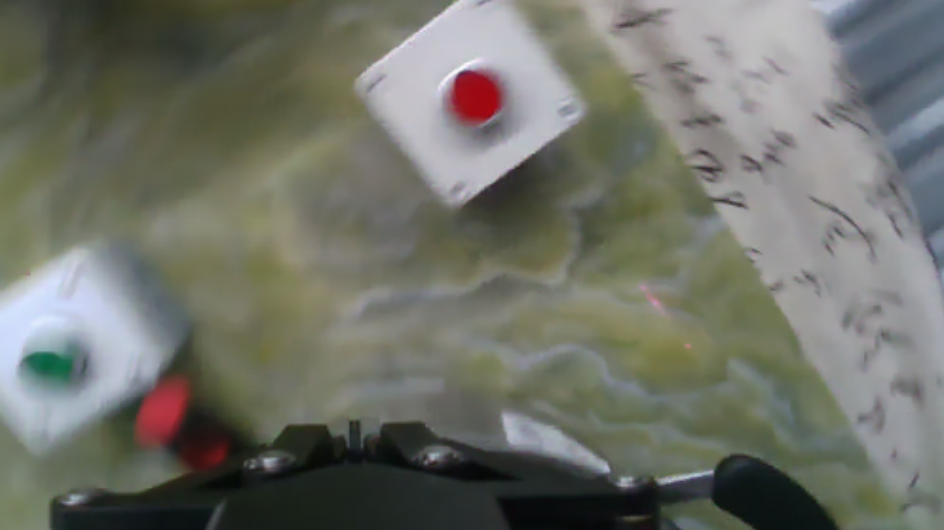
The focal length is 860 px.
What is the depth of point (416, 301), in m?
0.47
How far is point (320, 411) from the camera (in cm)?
47.7
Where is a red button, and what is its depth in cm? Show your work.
Position in the image: (475, 94)
Edge pixels: (447, 97), (502, 97)
Apparent span = 502 - 447 = 55 px
True span ~ 2.3 cm
Depth = focal length * true span / apparent span = 860 * 2.3 / 55 = 36.0 cm
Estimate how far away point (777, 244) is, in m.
0.46
